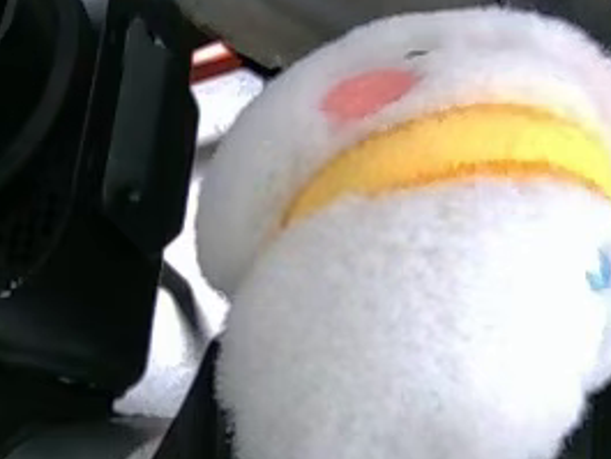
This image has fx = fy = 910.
Depth estimate for the plush charm at [427, 287], please.
A) 6 cm
B) 13 cm
C) 3 cm
A
What is the direct line distance between the plush charm at [427, 287] and point [363, 61]?
2 cm
From the camera's viewpoint, is point [335, 275] closer in than point [201, 5]?
A) No
B) Yes
B
How far off is point [363, 61] from whoever took this picture?
A) 8 cm
B) 5 cm
A
